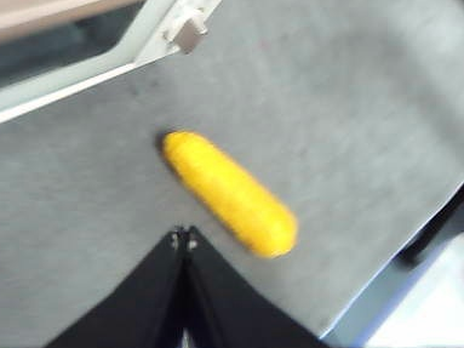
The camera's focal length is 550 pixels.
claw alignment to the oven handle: Left 7.2 centimeters; up 4.1 centimeters.
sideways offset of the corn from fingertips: Right 3.5 centimeters.
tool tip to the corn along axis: 29.2 centimeters.
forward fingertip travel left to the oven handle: 11.8 centimeters.
